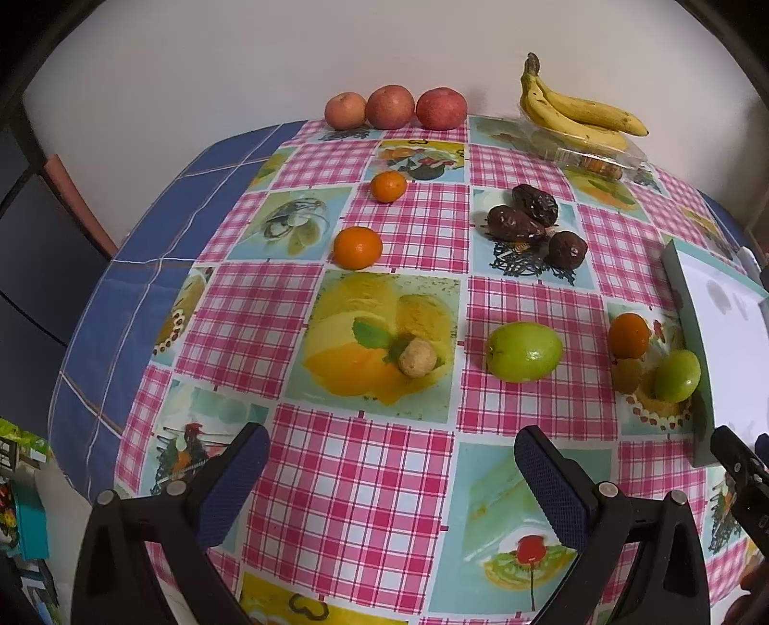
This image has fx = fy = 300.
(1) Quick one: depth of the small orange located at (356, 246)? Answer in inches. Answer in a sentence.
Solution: The small orange located at (356, 246) has a depth from the camera of 8.6 in.
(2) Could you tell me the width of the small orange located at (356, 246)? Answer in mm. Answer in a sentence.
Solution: The physical width of the small orange located at (356, 246) comes out to 39 mm.
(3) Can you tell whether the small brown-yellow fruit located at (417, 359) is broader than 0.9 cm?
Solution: yes
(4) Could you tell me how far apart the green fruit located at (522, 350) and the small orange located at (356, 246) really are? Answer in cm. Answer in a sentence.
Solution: Taking depth into account, the green fruit located at (522, 350) and the small orange located at (356, 246) are 14.2 cm apart.
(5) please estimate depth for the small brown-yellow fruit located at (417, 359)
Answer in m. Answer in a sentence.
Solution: The small brown-yellow fruit located at (417, 359) lies at roughly 0.184 m from the camera.
